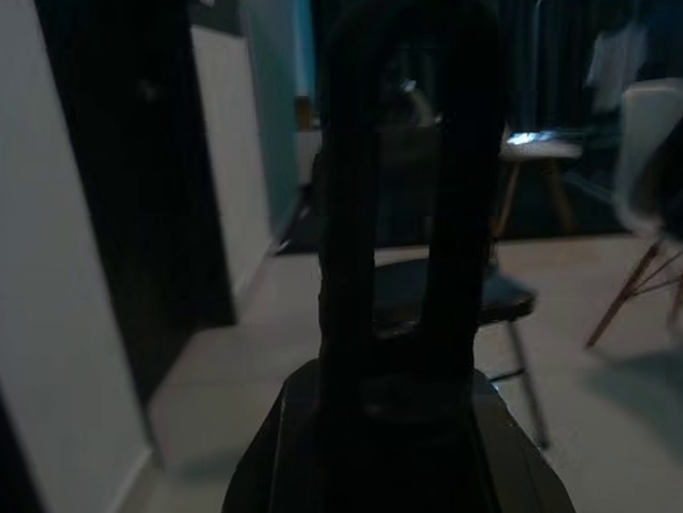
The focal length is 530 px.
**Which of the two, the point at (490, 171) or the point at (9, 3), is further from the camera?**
the point at (9, 3)

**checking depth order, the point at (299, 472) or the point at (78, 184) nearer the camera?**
the point at (299, 472)

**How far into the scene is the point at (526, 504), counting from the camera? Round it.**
7 centimetres

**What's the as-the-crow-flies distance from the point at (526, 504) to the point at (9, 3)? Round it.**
103 centimetres

